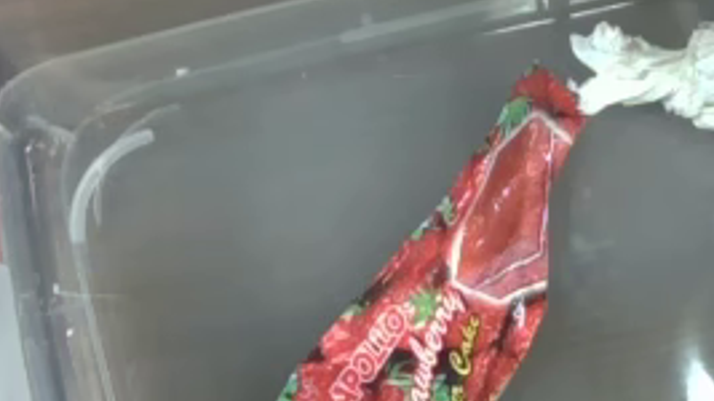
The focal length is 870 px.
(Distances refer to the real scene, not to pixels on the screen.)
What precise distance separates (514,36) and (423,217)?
0.068 metres

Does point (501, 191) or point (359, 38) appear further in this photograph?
point (359, 38)

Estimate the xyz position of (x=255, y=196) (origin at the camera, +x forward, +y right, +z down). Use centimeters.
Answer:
(26.6, -2.9, -0.1)

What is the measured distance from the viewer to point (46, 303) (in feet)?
0.833

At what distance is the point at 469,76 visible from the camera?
0.905ft

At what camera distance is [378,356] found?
243mm

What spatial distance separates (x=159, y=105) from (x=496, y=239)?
0.109 meters

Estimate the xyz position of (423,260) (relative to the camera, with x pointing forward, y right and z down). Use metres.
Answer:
(0.245, 0.020, 0.017)

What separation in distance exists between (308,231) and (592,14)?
11.7 centimetres

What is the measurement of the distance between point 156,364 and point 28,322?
0.036m

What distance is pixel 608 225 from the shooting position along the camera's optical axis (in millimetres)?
266

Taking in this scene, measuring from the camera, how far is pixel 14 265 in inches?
9.66

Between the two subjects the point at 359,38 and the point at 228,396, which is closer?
the point at 228,396

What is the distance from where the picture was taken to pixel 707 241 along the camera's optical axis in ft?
0.868

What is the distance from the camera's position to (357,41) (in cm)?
27.7

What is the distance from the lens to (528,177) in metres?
0.252

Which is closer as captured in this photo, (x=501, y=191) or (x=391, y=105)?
(x=501, y=191)

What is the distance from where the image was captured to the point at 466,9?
0.909 ft

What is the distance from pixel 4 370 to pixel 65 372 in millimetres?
34

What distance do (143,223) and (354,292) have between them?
0.065 metres

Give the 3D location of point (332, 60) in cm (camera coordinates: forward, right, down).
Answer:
(27.6, -0.7, -4.4)
